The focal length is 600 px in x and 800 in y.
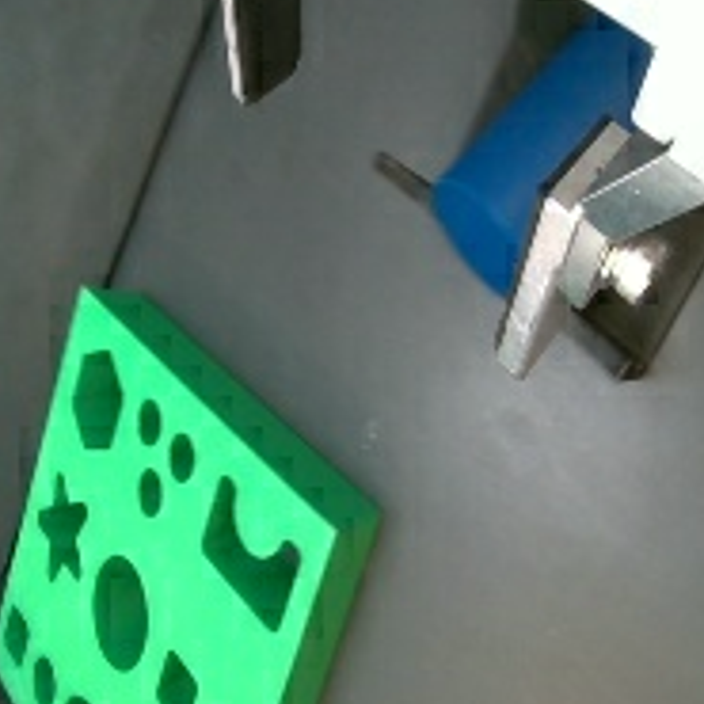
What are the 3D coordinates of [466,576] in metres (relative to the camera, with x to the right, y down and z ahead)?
(0.059, 0.087, 0.313)

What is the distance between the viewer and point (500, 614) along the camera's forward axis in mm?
303

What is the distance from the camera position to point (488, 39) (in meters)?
0.310

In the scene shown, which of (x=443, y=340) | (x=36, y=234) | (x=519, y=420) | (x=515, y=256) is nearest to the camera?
(x=515, y=256)

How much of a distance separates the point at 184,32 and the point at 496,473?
0.997 ft

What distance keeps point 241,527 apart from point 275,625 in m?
0.043

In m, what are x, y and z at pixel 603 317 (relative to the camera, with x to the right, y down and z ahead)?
(0.115, -0.012, 0.274)

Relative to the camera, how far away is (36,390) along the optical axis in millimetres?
475

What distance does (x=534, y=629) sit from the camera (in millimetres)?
295

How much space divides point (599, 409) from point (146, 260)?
32.1cm

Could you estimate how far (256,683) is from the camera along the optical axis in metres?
0.318

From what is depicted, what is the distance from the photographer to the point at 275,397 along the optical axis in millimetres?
377

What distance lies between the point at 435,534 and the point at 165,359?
18.0 cm

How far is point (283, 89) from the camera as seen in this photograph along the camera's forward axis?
37.9 cm

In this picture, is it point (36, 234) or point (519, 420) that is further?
point (36, 234)

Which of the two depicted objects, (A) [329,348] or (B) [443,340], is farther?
(A) [329,348]

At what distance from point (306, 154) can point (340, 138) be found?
25 mm

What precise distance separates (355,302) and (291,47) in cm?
19.8

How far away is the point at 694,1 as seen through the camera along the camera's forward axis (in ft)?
0.213

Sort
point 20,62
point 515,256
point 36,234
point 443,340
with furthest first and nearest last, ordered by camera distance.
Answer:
point 36,234 → point 20,62 → point 443,340 → point 515,256

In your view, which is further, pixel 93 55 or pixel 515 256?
pixel 93 55

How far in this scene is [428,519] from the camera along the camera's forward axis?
1.063 ft

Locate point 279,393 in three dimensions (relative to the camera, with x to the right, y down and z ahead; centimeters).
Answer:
(-4.5, 1.9, 37.6)
